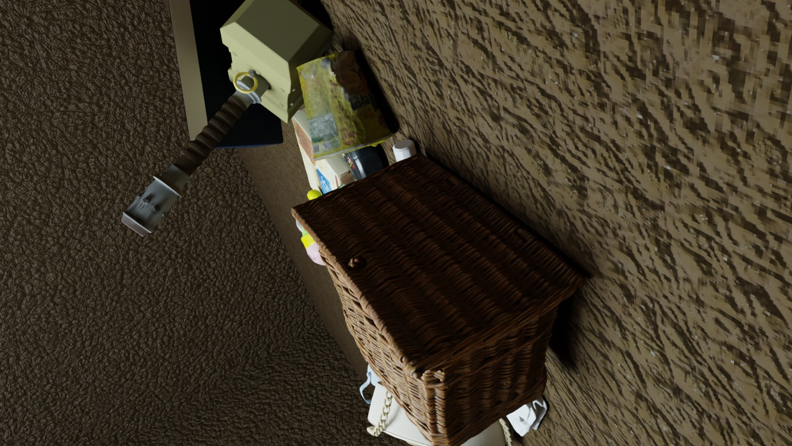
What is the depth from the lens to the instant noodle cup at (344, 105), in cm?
66.0
